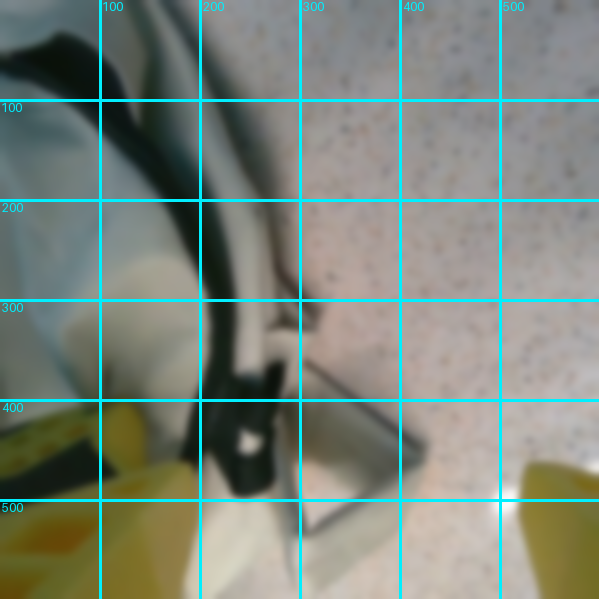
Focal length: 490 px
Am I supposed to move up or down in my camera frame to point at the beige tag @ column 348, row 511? Camera frame says down.
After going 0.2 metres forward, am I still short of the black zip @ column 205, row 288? No.
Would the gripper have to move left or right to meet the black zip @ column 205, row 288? Left, judging by the image.
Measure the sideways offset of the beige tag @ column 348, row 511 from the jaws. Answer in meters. That's 0.002 metres left.
